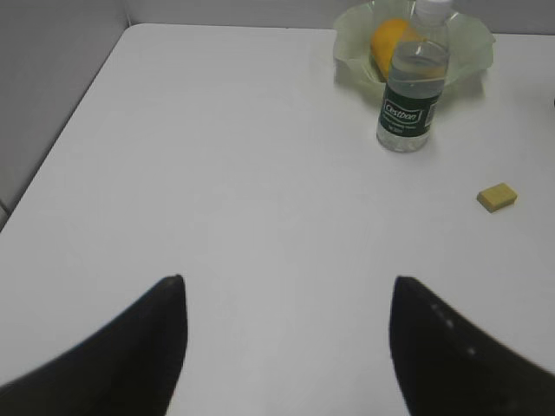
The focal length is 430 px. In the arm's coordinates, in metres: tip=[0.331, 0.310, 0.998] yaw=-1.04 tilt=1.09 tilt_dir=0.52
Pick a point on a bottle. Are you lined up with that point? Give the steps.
Bottle: at (414, 84)
Going straight down, the gripper lands: below the image
Offset right in the image ≈ 0.136 m
Offset up in the image ≈ 0.310 m
Image right, in the arm's axes = (cos(yaw), sin(yaw)) = (cos(-1.04), sin(-1.04)) = (0.506, -0.862)
Image up, in the arm's axes = (-sin(yaw), cos(yaw)) = (0.862, 0.506)
Move = offset right × image right + offset up × image up = 0.136 × (0.506, -0.862) + 0.310 × (0.862, 0.506) = (0.336, 0.040) m
Goal = tip + move = (0.331, 0.310) + (0.336, 0.040) = (0.667, 0.350) m
Distance to move = √(0.336² + 0.040²) = 0.338 m
Lined up (within 0.02 m)? 0.338 ≥ 0.02, so no
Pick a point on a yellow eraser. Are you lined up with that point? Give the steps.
Yellow eraser: at (499, 195)
Going straight down, the gripper lands: below the image
Offset right in the image ≈ 0.226 m
Offset up in the image ≈ 0.230 m
Image right, in the arm's axes = (cos(yaw), sin(yaw)) = (cos(-1.04), sin(-1.04)) = (0.506, -0.862)
Image up, in the arm's axes = (-sin(yaw), cos(yaw)) = (0.862, 0.506)
Move = offset right × image right + offset up × image up = 0.226 × (0.506, -0.862) + 0.230 × (0.862, 0.506) = (0.313, -0.078) m
Goal = tip + move = (0.331, 0.310) + (0.313, -0.078) = (0.644, 0.232) m
Distance to move = √(0.313² + (-0.078)²) = 0.323 m
Lined up (within 0.02 m)? 0.323 ≥ 0.02, so no
